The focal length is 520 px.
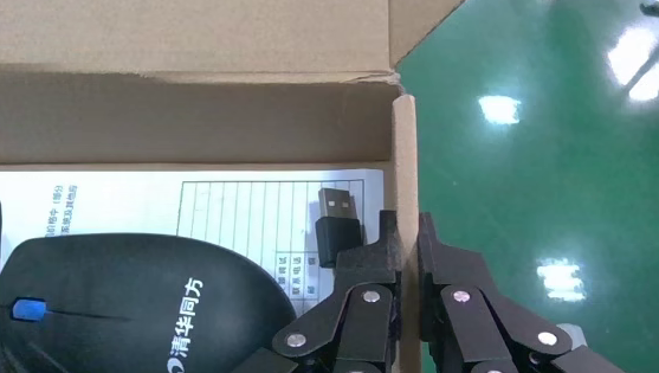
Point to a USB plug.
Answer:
(337, 220)

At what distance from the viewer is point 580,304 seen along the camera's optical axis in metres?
1.037

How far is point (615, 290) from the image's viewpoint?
3.517 ft

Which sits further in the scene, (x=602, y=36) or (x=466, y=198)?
(x=602, y=36)

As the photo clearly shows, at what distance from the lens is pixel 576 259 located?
1.102m

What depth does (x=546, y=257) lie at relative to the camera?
109.5cm

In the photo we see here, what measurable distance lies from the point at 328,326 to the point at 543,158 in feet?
4.203

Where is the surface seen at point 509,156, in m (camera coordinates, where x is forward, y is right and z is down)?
(1.245, 0.444, -0.073)

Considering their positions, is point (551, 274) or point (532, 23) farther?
point (532, 23)

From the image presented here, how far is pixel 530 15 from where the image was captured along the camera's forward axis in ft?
5.258

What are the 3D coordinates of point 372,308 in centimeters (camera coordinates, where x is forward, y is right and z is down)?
(10.8, 0.9, 2.6)

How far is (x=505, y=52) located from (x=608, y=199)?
52.1cm

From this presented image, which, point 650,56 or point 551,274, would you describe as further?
point 650,56

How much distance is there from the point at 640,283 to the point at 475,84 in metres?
0.647

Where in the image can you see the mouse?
[141,315]

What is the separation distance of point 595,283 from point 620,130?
1.710 ft

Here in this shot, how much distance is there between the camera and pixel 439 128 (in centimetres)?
125.9

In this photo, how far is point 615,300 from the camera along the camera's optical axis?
1.059 metres

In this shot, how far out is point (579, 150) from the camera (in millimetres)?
1298
